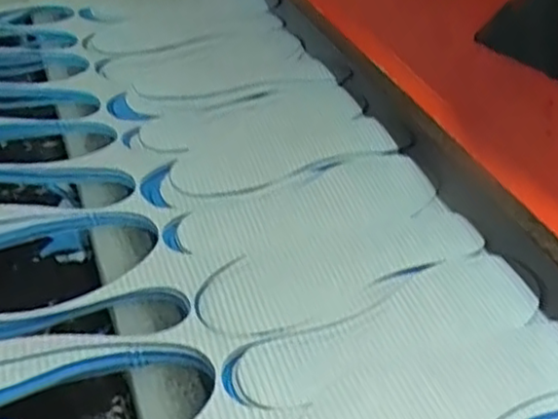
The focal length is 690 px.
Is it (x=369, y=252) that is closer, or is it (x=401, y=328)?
(x=401, y=328)

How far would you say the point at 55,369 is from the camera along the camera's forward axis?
0.47 meters

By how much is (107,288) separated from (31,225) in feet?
0.34

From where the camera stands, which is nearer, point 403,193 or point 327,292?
point 327,292

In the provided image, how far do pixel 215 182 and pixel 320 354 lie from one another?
0.22 meters

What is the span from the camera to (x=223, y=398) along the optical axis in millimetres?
465

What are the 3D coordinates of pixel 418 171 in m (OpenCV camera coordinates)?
(0.142, -0.039, 0.700)

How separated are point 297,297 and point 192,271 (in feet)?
0.30

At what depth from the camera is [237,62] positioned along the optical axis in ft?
2.55

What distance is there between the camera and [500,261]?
0.59 m

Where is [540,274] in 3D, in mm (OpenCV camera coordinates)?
(212, 53, 553)

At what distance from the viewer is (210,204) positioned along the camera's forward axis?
2.135 ft

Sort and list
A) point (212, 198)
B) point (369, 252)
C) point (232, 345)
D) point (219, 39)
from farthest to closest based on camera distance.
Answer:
point (219, 39), point (212, 198), point (369, 252), point (232, 345)

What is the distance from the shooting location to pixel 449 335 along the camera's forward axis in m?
0.53

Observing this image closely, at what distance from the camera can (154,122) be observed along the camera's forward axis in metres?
0.72

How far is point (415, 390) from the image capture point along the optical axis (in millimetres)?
486

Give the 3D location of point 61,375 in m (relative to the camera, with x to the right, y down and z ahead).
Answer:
(-0.147, 0.112, 0.476)

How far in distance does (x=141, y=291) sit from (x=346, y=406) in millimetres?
190

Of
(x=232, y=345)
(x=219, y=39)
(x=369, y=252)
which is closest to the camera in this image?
(x=232, y=345)

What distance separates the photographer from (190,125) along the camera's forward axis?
724mm

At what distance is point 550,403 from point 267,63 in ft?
1.57

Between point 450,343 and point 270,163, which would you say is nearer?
point 450,343

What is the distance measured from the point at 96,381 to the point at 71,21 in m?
0.51
